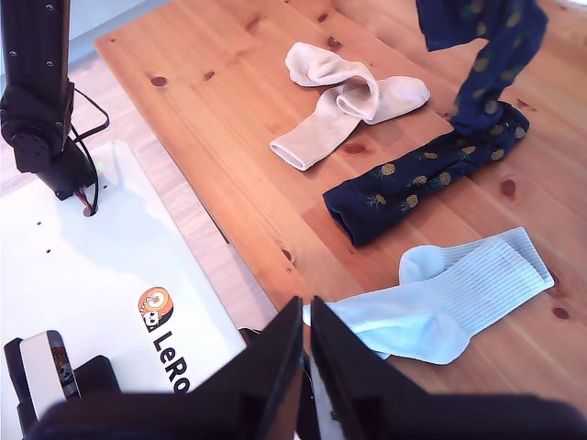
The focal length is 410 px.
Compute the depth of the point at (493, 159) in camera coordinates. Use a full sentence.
The point at (493, 159) appears at a camera distance of 0.489 m.
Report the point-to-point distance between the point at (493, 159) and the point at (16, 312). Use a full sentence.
The real-world distance between the point at (493, 159) and the point at (16, 312) is approximately 0.580 m.
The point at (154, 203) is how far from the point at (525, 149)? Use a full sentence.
From the point at (525, 149) to the point at (154, 203) it is 0.462 m.
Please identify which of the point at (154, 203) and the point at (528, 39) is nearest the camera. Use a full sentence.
Of the point at (154, 203) and the point at (528, 39), the one in front from the camera's view is the point at (528, 39).
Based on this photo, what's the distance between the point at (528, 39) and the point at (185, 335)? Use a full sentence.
From the point at (528, 39) to the point at (185, 335) it is 0.438 m.
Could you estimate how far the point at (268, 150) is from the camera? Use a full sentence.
From where the picture was taken, the point at (268, 150) is about 0.565 m away.
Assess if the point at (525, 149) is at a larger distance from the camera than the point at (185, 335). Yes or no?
Yes.
